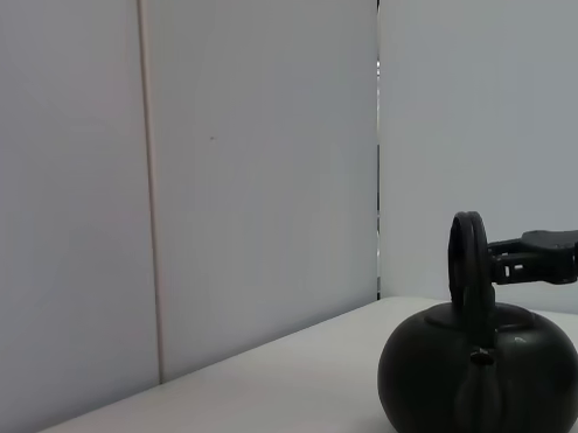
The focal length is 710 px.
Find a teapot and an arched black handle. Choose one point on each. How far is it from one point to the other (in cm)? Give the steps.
Teapot: at (480, 375), depth ≈ 42.0 cm
Arched black handle: at (469, 285), depth ≈ 43.5 cm
Offset in the image plane ≈ 5.3 cm
Depth offset = 43.5 - 42.0 = 1.5 cm
Straight-line distance = sqrt(offset in the image plane^2 + depth offset^2) = sqrt(5.3^2 + 1.5^2) = 5.5 cm
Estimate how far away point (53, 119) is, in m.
0.51
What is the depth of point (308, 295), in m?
0.80
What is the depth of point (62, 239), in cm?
51.8
